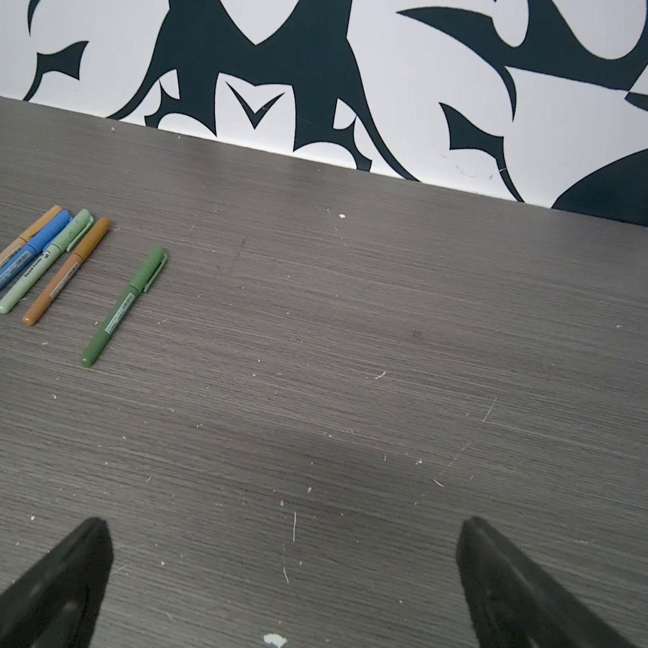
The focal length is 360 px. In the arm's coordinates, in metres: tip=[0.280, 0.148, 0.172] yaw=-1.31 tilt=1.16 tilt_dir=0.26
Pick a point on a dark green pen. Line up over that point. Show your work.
Dark green pen: pixel (153, 266)
Going straight down, the gripper lands at: (277, 601)
Error right in the image ≈ -0.129 m
Error up in the image ≈ 0.259 m
Image right, in the arm's axes = (cos(yaw), sin(yaw)) = (cos(-1.31), sin(-1.31)) = (0.258, -0.966)
Image up, in the arm's axes = (-sin(yaw), cos(yaw)) = (0.966, 0.258)
Move = error right * image right + error up * image up = -0.129 * (0.258, -0.966) + 0.259 * (0.966, 0.258) = (0.217, 0.191) m
Goal = tip + move = (0.280, 0.148) + (0.217, 0.191) = (0.497, 0.339) m
Distance to move = sqrt(0.217^2 + 0.191^2) = 0.289 m
Lined up before moving (within 0.02 m)? 0.289 >= 0.02, so no
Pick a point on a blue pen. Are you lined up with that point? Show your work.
Blue pen: pixel (62, 219)
Going straight down, the gripper lands at: (277, 601)
Error right in the image ≈ -0.237 m
Error up in the image ≈ 0.319 m
Image right, in the arm's axes = (cos(yaw), sin(yaw)) = (cos(-1.31), sin(-1.31)) = (0.258, -0.966)
Image up, in the arm's axes = (-sin(yaw), cos(yaw)) = (0.966, 0.258)
Move = error right * image right + error up * image up = -0.237 * (0.258, -0.966) + 0.319 * (0.966, 0.258) = (0.247, 0.311) m
Goal = tip + move = (0.280, 0.148) + (0.247, 0.311) = (0.527, 0.459) m
Distance to move = sqrt(0.247^2 + 0.311^2) = 0.397 m
Lined up (within 0.02 m)? 0.397 >= 0.02, so no
